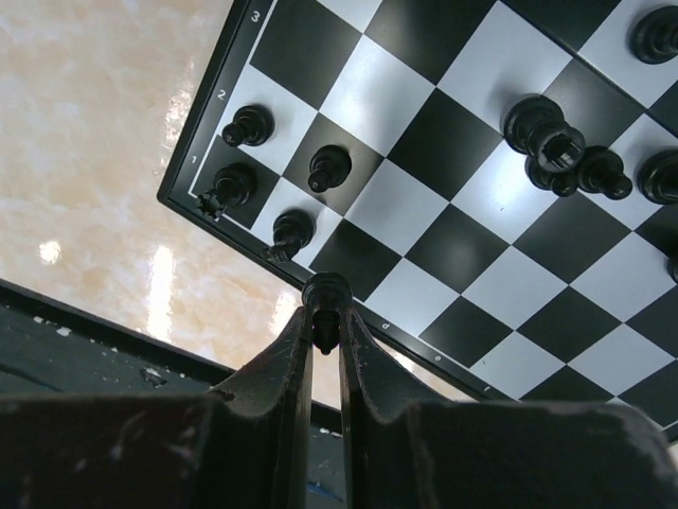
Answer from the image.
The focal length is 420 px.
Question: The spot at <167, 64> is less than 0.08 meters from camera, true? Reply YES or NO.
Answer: NO.

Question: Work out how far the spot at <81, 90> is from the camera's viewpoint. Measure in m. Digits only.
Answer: 0.191

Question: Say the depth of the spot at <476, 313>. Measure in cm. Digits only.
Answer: 18.9

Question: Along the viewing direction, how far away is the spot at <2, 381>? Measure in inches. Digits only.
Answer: 11.9

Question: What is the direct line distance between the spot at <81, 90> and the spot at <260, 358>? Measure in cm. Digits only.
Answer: 17.2

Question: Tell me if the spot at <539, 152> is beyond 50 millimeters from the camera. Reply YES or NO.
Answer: YES.

